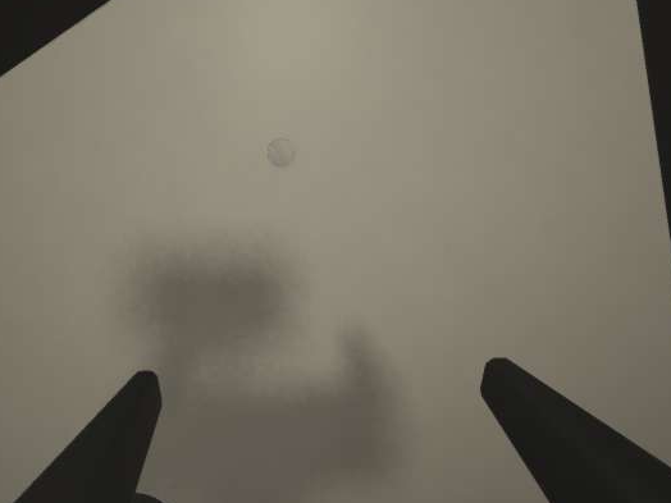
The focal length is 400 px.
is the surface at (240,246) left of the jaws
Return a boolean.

True

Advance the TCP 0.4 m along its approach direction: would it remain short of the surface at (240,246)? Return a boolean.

False

